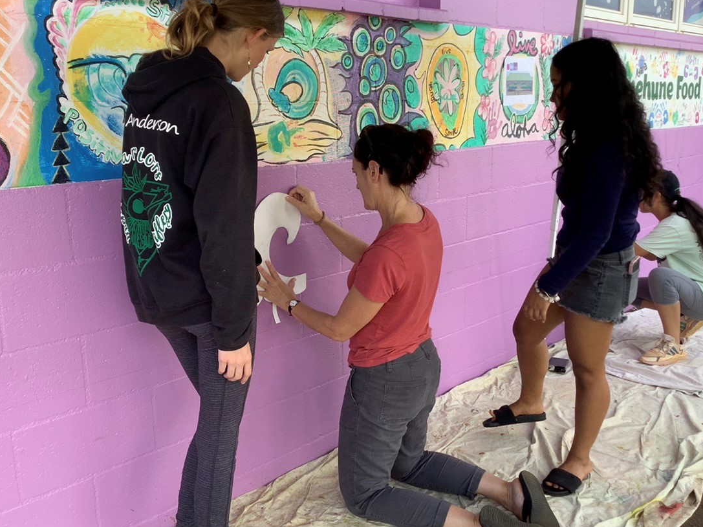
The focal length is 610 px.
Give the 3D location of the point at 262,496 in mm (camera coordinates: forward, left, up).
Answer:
(2200, 321, -844)

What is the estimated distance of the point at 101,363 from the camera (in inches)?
69.1

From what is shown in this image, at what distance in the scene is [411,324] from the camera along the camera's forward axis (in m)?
1.88

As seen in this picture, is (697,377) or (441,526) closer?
(441,526)

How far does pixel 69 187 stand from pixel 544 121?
2.46 m

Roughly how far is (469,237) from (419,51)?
0.90 metres

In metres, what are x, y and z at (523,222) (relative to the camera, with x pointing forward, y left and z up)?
(3.26, -0.91, 0.21)

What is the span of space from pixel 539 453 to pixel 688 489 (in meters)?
0.53

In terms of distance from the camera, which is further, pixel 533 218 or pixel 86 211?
pixel 533 218

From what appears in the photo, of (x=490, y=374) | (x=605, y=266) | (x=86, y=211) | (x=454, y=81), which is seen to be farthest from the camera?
(x=490, y=374)

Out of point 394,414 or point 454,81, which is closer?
point 394,414

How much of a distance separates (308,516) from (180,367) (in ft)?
2.28

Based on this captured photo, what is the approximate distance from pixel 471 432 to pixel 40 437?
173 cm

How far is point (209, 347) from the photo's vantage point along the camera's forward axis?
5.13 ft

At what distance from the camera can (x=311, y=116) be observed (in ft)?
7.08

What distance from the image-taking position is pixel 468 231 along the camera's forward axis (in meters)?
2.93

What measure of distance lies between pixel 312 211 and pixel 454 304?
3.67 ft

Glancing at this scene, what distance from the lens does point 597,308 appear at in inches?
83.1

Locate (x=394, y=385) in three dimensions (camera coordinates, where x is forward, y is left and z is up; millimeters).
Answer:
(1890, -132, -376)

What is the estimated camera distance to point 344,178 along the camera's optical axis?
7.58ft

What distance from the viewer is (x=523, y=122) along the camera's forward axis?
312 cm

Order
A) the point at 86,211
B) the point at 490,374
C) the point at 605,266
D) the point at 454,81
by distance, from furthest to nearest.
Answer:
the point at 490,374
the point at 454,81
the point at 605,266
the point at 86,211

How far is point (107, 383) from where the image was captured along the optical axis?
177cm
